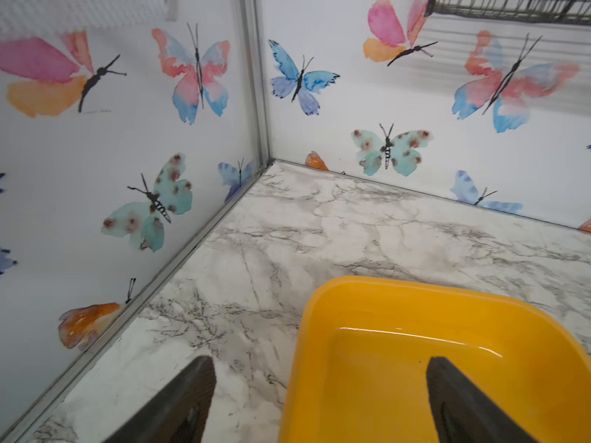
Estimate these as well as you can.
1. How far into the scene is point x=334, y=287, counting from the camera?
24.5 cm.
2. Estimate depth: point x=241, y=53.
45.6 cm.
3. Next, the distance between point x=173, y=320 and point x=563, y=338.
39.9 cm.
4. How far is point x=241, y=53 located from point x=55, y=140?
31.0 cm.
5. Tell me how far into the scene point x=173, y=320 sits, measured from the camera.
30.3 cm.
6. In this photo, does point x=70, y=115 lie less than 10 cm from the point the shot was taken from? (Y/N)
N.
